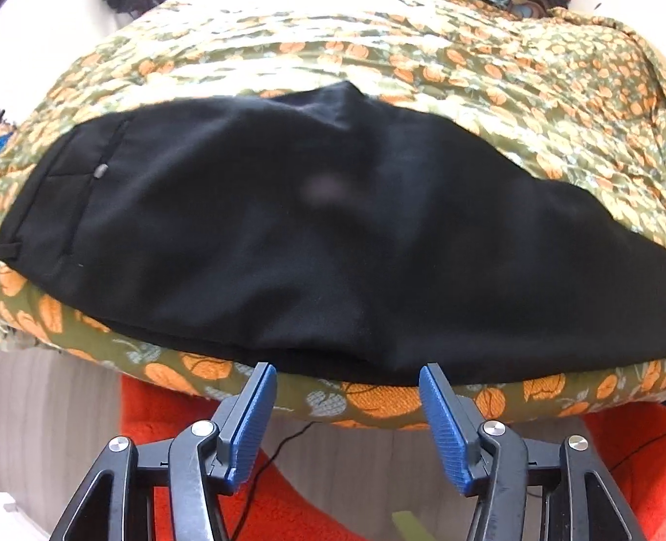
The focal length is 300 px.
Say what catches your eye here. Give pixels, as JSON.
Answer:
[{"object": "orange-patterned bed quilt", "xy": [570, 95]}]

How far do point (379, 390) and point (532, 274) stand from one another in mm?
144

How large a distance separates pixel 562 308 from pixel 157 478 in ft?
0.843

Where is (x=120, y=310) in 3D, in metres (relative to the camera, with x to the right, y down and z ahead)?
(-0.127, 0.021, 0.146)

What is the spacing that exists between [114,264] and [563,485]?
0.233 metres

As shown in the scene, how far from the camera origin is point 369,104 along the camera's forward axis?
23.6cm

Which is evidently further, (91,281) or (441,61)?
(441,61)

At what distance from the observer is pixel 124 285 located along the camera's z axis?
0.151 metres

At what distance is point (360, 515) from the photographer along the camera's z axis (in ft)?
1.524

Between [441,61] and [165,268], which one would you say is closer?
[165,268]

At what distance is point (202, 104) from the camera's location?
0.648ft

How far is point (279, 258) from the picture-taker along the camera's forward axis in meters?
0.174

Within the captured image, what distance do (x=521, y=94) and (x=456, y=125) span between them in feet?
1.009

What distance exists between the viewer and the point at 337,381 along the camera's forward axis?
0.161 m

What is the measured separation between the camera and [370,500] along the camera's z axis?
482 millimetres

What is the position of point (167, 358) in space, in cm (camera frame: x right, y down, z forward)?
(-9.8, 5.0, 15.3)

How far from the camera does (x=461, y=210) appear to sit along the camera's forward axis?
20.9cm

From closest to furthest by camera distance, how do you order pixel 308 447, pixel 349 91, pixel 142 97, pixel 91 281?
pixel 91 281
pixel 349 91
pixel 142 97
pixel 308 447
